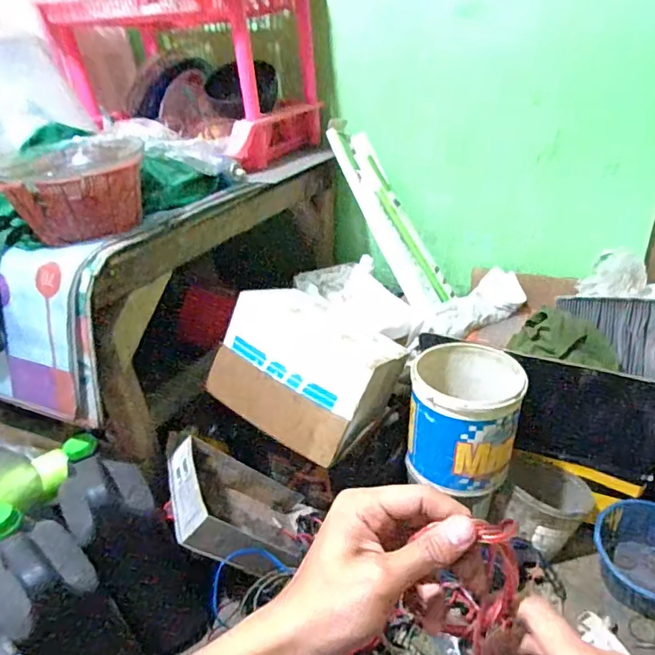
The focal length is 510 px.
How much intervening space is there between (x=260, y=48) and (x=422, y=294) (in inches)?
25.91

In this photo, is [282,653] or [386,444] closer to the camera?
[282,653]

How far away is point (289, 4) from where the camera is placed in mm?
1062

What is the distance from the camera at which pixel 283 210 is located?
108.3 centimetres

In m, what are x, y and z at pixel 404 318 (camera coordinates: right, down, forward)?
(0.167, -0.017, 1.089)

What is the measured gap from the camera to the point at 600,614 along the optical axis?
763mm

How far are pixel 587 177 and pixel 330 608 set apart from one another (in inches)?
39.57

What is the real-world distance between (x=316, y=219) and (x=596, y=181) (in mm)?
589

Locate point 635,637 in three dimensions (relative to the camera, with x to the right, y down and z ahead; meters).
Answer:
(0.473, 0.477, 0.727)

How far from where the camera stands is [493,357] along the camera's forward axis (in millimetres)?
860

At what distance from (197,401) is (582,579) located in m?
0.748

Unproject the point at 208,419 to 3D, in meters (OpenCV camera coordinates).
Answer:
(-0.220, 0.174, 0.960)

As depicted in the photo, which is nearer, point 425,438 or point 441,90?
point 425,438

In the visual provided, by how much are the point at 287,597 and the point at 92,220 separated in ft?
2.073

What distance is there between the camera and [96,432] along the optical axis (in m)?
0.773

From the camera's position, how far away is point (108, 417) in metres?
0.768

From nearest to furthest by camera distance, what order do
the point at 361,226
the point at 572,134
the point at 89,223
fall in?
the point at 89,223 < the point at 572,134 < the point at 361,226

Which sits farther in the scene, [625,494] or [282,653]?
[625,494]

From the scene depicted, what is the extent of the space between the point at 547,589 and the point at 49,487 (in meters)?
0.823

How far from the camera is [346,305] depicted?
3.755ft

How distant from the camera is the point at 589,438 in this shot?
0.849 m

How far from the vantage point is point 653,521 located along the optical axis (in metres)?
0.815

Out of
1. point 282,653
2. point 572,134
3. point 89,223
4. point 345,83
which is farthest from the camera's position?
point 345,83
